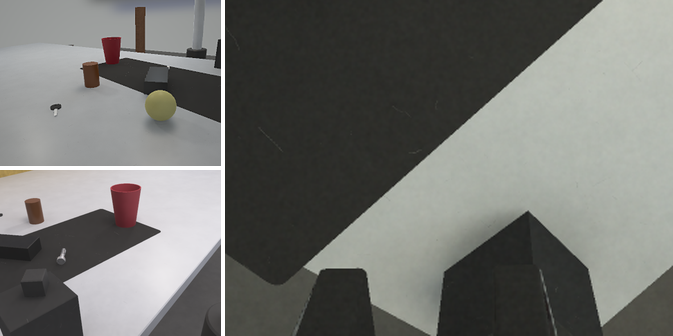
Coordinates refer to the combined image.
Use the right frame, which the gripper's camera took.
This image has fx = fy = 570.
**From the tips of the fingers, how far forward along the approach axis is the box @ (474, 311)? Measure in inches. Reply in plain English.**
7.6 inches forward.

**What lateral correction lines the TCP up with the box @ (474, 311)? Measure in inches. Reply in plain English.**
Maybe 0.3 inches right.

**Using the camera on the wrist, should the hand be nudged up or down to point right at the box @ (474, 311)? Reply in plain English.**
Down, in its own frame.

